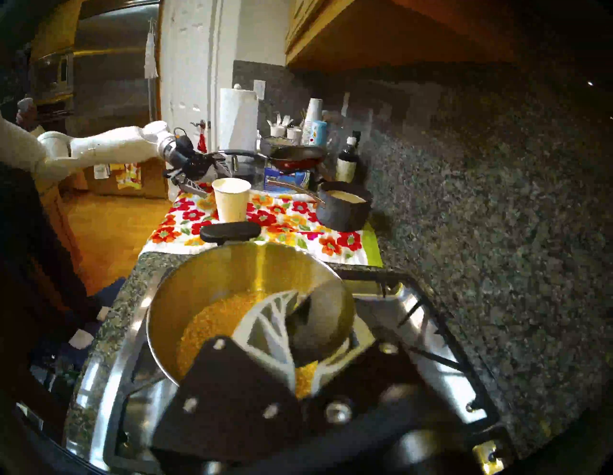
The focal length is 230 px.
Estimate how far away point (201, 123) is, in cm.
161.2
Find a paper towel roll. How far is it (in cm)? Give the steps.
Location: (237, 104)
Edge pixels: (219, 116), (257, 118)
Apparent size = √((257 − 219)² + (118 − 116)²) = 38 px
Actual size ≈ 14.8 cm
Distance = focal length × actual size ÷ apparent size = 230 × 14.8 ÷ 38 = 89.6 cm
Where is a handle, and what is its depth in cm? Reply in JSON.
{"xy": [273, 182], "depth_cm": 60.2}
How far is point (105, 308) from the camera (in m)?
1.198
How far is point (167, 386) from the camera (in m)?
0.239
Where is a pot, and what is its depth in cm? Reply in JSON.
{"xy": [339, 215], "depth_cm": 59.8}
